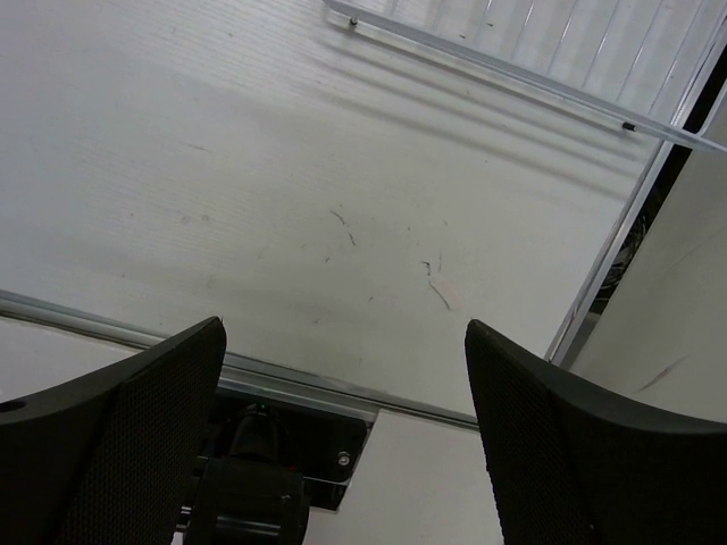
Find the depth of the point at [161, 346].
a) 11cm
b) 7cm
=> a)
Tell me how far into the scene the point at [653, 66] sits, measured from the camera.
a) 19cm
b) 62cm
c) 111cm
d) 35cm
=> d)
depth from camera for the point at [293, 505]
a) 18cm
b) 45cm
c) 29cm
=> c)
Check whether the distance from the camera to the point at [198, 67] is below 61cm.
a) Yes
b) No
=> a)
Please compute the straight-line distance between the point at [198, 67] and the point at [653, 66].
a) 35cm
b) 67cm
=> a)
